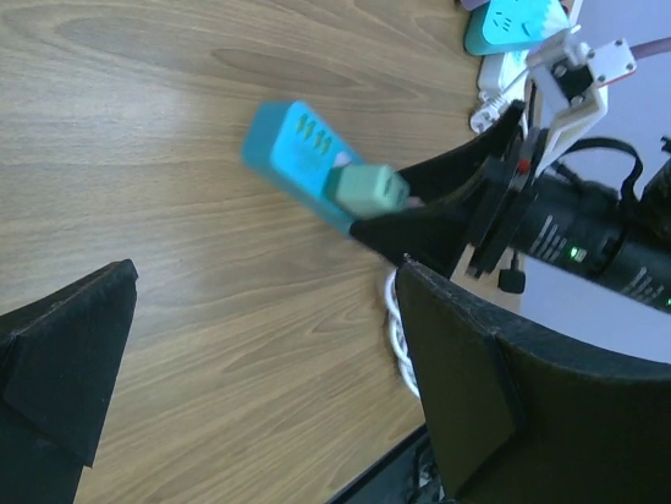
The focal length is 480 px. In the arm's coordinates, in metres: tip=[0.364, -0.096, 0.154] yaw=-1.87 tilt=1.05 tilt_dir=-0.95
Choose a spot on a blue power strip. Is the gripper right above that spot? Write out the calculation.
Blue power strip: at (293, 149)
Spot straight below the gripper: (75, 226)
Error right in the image ≈ 0.126 m
Error up in the image ≈ 0.039 m
Image right, in the arm's axes = (cos(yaw), sin(yaw)) = (cos(-1.87), sin(-1.87)) = (-0.295, -0.956)
Image up, in the arm's axes = (-sin(yaw), cos(yaw)) = (0.956, -0.295)
Move = error right * image right + error up * image up = 0.126 * (-0.295, -0.956) + 0.039 * (0.956, -0.295) = (0.000, -0.132) m
New position = tip + move = (0.364, -0.096) + (0.000, -0.132) = (0.364, -0.228) m
Length of the move = sqrt(0.000^2 + (-0.132)^2) = 0.132 m
Lined up (within 0.02 m)? 0.132 >= 0.02, so no
